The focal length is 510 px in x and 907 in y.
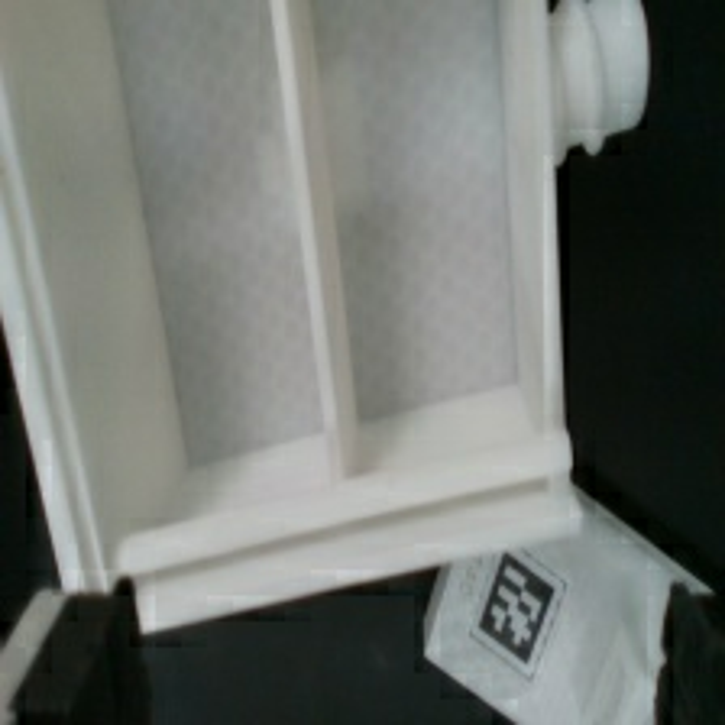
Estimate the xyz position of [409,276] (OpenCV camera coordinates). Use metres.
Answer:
(0.015, -0.016, 0.177)

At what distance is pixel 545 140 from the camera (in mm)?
130

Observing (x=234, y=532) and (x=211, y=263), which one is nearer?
(x=234, y=532)

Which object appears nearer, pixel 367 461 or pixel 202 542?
pixel 202 542

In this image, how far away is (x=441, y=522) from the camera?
13.4 cm

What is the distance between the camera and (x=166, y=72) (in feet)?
0.55

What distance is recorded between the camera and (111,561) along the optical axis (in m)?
0.14

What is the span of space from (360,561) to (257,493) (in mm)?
49

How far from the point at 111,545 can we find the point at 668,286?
7.12 inches

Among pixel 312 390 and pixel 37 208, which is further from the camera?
pixel 312 390

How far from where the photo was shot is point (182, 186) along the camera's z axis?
6.92 inches

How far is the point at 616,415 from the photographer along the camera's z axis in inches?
7.19

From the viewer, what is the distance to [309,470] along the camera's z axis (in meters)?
0.17

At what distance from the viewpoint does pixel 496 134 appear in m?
0.17

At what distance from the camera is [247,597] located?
0.449 feet

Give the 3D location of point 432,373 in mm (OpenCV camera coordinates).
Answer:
(23, 4, 183)

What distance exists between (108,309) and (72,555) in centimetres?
4.1

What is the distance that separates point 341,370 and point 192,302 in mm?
61

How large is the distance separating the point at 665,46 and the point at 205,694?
0.21 m

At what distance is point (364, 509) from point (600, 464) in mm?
99

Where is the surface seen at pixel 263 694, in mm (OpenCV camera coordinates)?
(-43, 79, 212)
